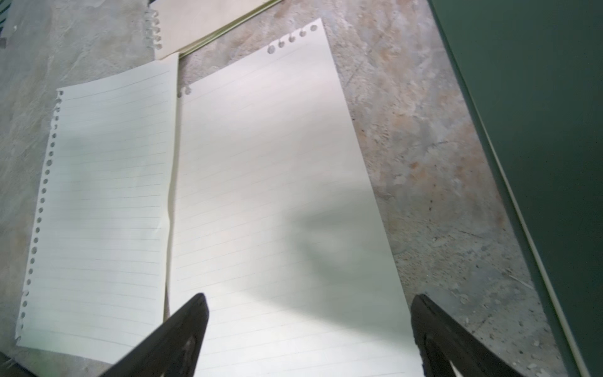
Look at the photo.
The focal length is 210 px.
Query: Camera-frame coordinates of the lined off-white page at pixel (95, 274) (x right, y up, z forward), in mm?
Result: (-196, -76, 196)
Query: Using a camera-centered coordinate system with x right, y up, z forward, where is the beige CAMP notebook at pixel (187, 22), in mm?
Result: (-119, 152, 210)
